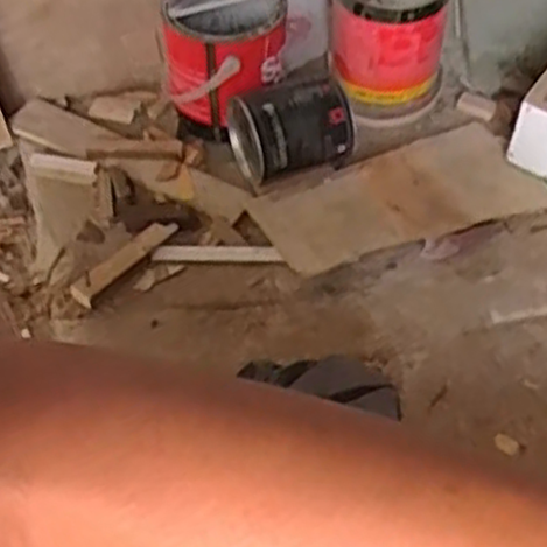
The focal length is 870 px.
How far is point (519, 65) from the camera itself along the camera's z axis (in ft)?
4.005

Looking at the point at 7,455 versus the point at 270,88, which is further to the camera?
the point at 270,88

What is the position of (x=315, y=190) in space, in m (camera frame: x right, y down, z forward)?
(0.051, -0.099, 1.040)

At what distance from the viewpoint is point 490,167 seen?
3.574ft

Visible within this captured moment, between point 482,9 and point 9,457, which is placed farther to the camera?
point 482,9

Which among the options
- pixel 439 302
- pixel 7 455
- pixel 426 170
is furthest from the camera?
pixel 426 170

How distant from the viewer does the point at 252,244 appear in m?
1.018

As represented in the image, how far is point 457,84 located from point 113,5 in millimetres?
467

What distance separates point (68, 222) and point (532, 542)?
3.015ft

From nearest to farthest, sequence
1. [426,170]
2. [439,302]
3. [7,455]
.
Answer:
1. [7,455]
2. [439,302]
3. [426,170]

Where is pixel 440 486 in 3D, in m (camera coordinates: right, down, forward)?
(0.043, 0.055, 0.221)

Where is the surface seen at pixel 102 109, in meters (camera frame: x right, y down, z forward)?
(-0.229, -0.220, 1.171)

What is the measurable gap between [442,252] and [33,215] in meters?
0.498

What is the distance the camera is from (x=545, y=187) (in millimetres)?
1063

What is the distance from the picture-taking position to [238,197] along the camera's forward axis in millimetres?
1042

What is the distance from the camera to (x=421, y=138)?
112.4cm

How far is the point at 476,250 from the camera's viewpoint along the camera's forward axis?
1.000 meters

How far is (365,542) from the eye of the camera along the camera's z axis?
213 millimetres

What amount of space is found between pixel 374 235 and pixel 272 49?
25.8 cm

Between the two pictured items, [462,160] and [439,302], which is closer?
[439,302]

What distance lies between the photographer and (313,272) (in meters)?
0.982

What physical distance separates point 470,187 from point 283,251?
0.816 ft

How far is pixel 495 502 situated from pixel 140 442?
9.2 cm
